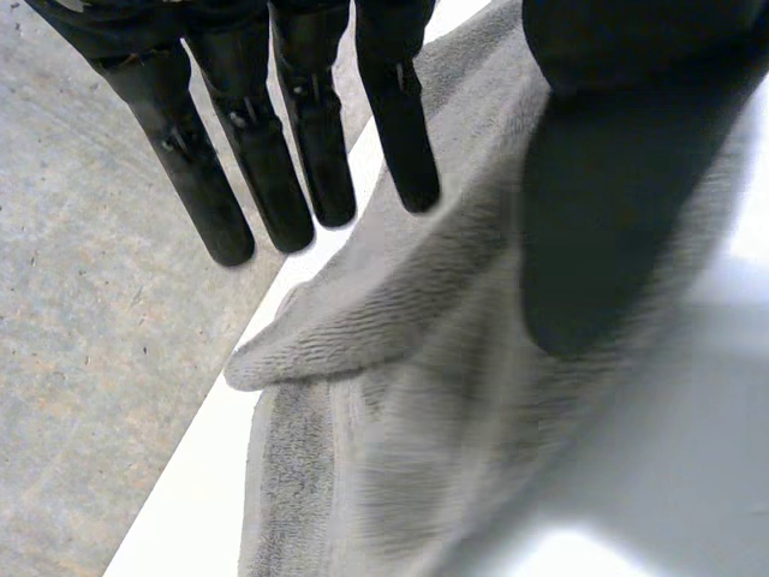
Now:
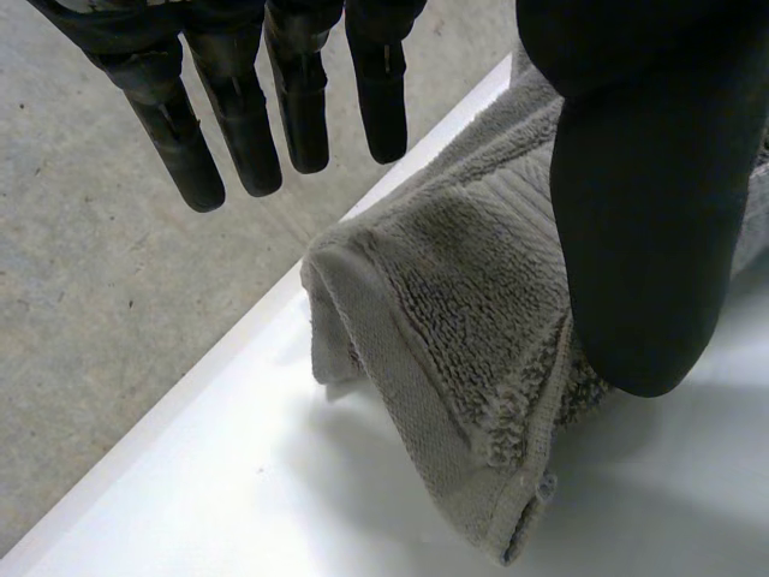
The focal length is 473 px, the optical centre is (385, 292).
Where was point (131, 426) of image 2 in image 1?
[175, 447]
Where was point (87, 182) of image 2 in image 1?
[76, 257]
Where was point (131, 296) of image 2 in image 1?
[143, 344]
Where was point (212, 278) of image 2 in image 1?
[207, 309]
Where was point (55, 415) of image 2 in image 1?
[113, 453]
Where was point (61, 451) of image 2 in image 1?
[127, 479]
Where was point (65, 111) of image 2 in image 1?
[37, 200]
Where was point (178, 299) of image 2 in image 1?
[183, 335]
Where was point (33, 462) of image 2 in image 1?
[107, 492]
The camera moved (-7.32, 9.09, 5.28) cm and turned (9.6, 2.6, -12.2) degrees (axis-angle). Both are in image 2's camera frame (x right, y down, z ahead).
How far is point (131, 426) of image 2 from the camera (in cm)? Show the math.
Match in image 1: (175, 447)
Lens distortion: small
Corrected for the turn = (175, 447) rotated by (-9.6, -2.6, 12.2) degrees = (94, 489)
Shift in y = 489 - 426 = 63 px
Pixels from centre = 489 - 292 = 197 px
Depth = (focal length * move down - pixels from centre * move ahead) / shift = (473 * 9.09 - 197 * 5.28) / 63 = (4299.57 - 1040.16) / 63 = 3259.41 / 63 = 51.7 cm
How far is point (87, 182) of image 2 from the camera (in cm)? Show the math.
Match in image 1: (76, 257)
Lens distortion: small
Corrected for the turn = (76, 257) rotated by (-9.6, -2.6, 12.2) degrees = (54, 268)
Shift in y = 268 - 182 = 86 px
Pixels from centre = 268 - 292 = -24 px
Depth = (focal length * move down - pixels from centre * move ahead) / shift = (473 * 9.09 - (-24) * 5.28) / 86 = (4299.57 - (-126.72)) / 86 = 4426.29 / 86 = 51.5 cm
